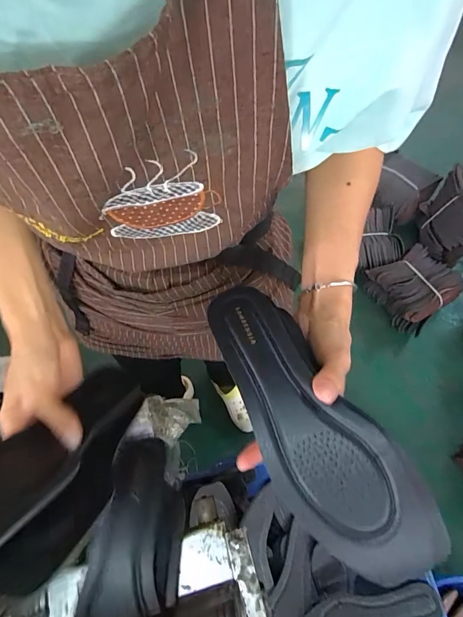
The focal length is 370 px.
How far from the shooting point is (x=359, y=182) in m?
0.33

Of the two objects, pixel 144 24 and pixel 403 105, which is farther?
pixel 403 105

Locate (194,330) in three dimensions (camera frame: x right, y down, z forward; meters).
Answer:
(-0.049, 0.030, 0.487)

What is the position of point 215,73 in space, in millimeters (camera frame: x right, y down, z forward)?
(-8, -115, 183)

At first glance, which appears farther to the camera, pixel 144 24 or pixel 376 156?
pixel 376 156

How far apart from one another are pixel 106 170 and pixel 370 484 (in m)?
0.25

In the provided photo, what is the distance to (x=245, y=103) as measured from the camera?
0.641ft

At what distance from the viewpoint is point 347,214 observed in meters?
0.33

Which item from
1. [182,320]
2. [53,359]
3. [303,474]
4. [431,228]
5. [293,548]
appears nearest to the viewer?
[303,474]

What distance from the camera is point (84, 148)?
0.561 feet

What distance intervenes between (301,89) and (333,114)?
0.03 meters

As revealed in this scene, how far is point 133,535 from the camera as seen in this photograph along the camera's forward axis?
0.31 m

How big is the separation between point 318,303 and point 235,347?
0.10m

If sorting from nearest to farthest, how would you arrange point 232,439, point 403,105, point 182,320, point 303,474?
point 403,105 < point 303,474 < point 182,320 < point 232,439

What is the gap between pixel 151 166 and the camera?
0.23 metres

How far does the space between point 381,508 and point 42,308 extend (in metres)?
0.32

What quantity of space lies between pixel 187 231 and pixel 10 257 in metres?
0.18

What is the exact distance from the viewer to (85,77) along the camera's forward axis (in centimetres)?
13.7

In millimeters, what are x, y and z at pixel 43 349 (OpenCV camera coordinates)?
(-169, 37, 327)

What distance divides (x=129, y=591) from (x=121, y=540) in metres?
0.04

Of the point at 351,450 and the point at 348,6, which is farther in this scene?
the point at 351,450

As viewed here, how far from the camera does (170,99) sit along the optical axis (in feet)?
0.63

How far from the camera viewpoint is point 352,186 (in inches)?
12.94
